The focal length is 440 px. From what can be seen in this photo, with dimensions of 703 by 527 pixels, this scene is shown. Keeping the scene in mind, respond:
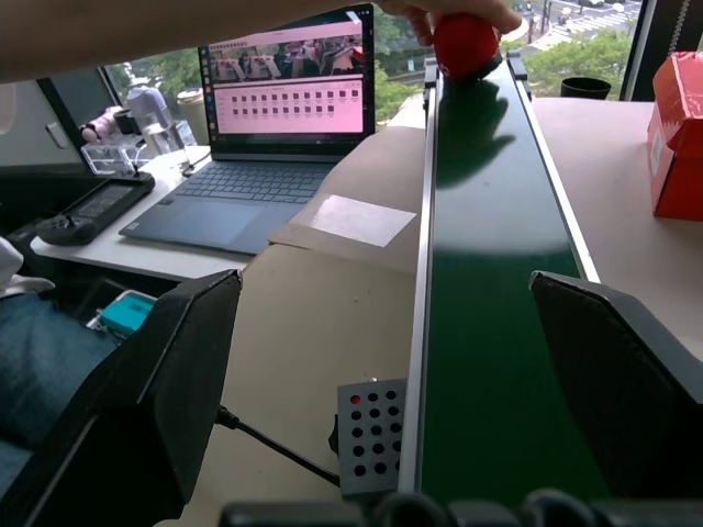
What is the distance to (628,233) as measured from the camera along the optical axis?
33.4cm

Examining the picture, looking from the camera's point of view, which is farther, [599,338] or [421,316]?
[421,316]

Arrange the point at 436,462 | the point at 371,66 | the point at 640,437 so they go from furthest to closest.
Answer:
the point at 371,66 → the point at 436,462 → the point at 640,437

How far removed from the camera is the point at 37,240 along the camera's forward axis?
726 mm

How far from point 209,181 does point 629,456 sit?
0.771 m

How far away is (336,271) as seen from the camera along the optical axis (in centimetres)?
33.7

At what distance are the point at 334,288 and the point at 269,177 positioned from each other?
1.504 feet

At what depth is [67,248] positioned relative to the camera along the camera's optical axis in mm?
697

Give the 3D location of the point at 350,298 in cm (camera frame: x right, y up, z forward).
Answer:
(0.0, -2.3, 31.0)

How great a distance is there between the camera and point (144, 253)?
628 millimetres

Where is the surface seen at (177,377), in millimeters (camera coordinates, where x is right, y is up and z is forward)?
(-27, -17, 67)

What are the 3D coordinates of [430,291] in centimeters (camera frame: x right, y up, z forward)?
(3.6, -1.2, 19.7)

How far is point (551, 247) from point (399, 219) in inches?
7.17

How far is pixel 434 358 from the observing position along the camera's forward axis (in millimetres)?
173

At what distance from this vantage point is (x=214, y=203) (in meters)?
0.691

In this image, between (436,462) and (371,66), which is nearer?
(436,462)

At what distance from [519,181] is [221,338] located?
0.224 metres

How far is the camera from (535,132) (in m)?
0.323

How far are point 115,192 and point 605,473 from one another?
850 mm

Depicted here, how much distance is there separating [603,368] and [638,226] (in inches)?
12.78

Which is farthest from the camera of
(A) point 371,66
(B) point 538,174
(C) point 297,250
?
(A) point 371,66

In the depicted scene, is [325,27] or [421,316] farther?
[325,27]

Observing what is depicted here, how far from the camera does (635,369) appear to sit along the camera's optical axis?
6.7 centimetres
